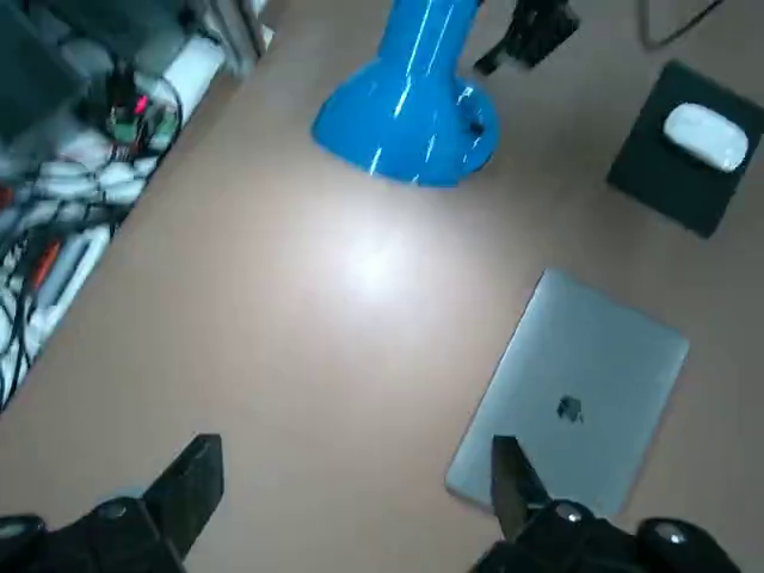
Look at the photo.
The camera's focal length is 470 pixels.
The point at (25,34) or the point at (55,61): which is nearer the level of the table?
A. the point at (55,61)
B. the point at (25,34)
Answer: A
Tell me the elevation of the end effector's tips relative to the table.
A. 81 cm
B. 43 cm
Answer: B
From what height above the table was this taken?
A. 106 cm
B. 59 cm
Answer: B
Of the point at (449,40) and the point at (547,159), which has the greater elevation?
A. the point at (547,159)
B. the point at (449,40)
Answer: B
